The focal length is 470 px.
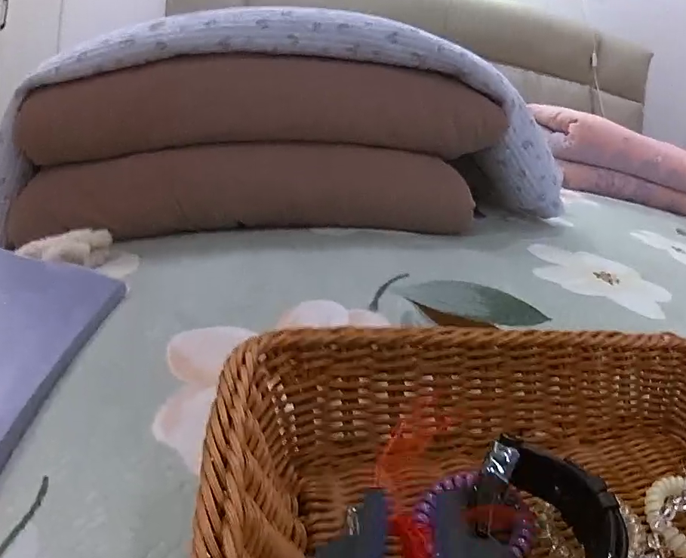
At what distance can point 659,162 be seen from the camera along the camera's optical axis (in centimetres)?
109.5

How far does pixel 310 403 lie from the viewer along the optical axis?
0.21 metres

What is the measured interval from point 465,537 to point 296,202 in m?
0.50

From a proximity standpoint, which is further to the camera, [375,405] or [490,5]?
[490,5]

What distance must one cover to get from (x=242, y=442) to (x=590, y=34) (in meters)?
1.98

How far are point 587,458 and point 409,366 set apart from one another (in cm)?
11.0

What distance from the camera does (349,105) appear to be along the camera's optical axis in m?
0.54

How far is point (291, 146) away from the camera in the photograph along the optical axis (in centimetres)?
55.0

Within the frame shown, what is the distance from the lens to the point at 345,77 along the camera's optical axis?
534 mm

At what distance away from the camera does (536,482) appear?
15.5 centimetres

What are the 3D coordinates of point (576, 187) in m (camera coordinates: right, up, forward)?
(0.615, 0.274, 1.140)

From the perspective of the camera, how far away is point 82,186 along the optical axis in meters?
0.50

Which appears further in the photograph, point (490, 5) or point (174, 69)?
point (490, 5)

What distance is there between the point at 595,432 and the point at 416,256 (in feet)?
1.02

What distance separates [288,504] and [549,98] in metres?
1.81

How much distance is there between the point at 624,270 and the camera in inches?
21.60

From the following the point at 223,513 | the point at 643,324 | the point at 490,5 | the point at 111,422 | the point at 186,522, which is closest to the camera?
the point at 223,513

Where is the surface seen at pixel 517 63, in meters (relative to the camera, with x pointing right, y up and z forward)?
(0.602, 0.841, 1.536)

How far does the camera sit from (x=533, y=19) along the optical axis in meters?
1.47

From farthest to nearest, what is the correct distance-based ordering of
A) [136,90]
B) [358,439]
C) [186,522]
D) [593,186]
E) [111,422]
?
[593,186]
[136,90]
[111,422]
[358,439]
[186,522]

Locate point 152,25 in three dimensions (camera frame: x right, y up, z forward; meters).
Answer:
(-0.237, 0.318, 0.474)

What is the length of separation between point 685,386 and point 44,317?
0.45m

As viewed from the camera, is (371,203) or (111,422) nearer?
(111,422)
